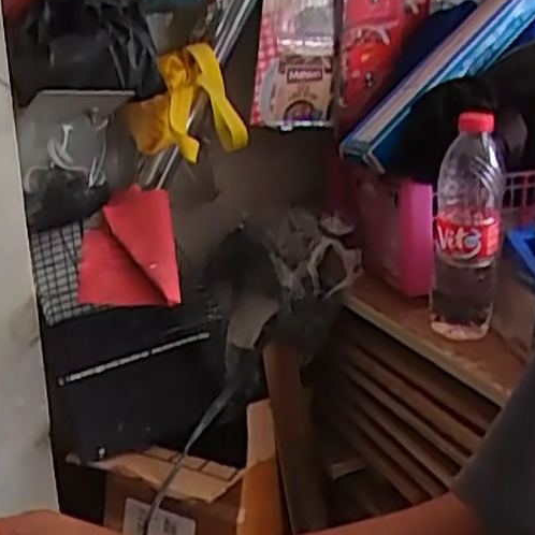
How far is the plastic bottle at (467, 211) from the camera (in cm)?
76.5
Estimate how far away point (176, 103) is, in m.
0.814
